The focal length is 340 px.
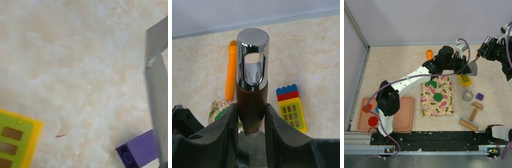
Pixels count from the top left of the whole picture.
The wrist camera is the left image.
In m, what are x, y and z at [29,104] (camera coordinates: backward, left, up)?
(-0.389, 0.054, -0.022)

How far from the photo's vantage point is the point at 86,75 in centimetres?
42.1

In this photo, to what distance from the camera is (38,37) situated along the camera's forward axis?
42.1 centimetres

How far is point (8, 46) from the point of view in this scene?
0.406 metres

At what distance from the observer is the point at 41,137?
14.93 inches

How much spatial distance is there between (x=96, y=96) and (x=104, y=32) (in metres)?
0.089

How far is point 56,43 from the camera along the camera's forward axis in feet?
1.394

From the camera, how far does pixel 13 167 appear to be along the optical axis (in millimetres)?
328

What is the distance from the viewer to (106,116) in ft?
1.344

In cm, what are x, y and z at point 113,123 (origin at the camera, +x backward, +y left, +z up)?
(-40.8, -3.5, -4.6)

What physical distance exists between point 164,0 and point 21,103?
256 millimetres

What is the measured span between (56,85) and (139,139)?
0.362ft

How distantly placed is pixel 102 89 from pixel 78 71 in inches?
1.32

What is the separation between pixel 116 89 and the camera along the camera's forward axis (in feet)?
1.394

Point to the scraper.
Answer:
(164, 107)
